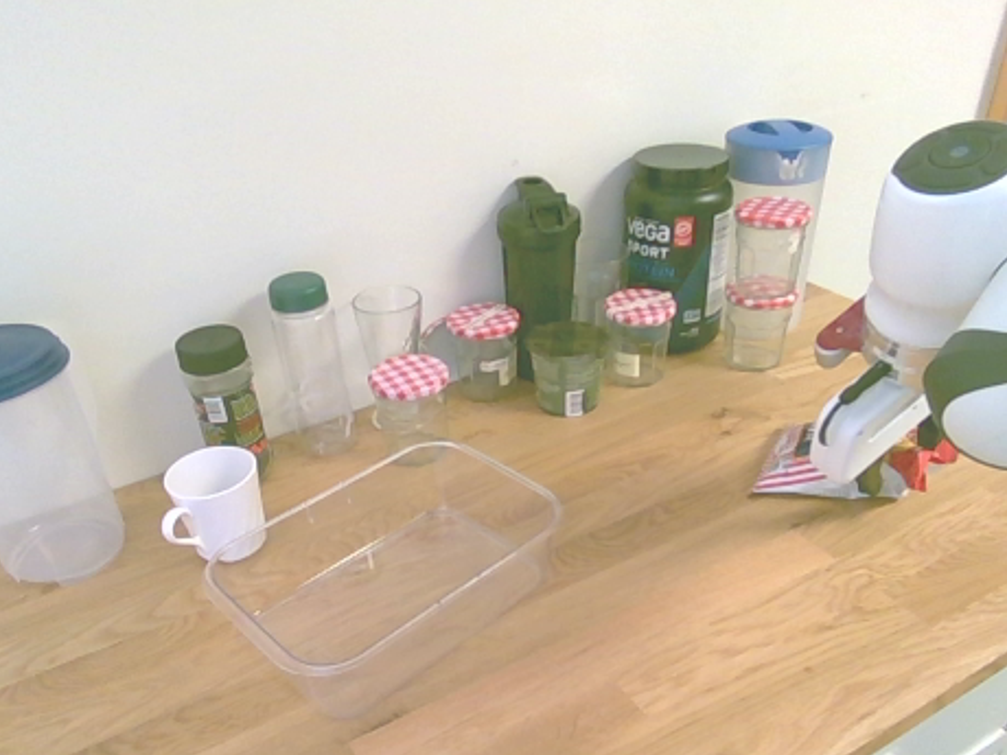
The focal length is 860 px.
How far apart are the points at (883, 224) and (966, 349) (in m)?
0.110
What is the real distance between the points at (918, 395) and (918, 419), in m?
0.030
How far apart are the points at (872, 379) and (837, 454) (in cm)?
6.1
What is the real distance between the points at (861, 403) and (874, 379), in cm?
2.0
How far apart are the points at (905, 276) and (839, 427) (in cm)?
12.7
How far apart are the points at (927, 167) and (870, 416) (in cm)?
18.5
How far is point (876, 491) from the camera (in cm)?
75.2
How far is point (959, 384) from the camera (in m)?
0.484
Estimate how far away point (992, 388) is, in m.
0.470
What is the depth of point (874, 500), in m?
0.763
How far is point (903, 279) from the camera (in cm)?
55.2
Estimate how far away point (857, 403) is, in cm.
63.8
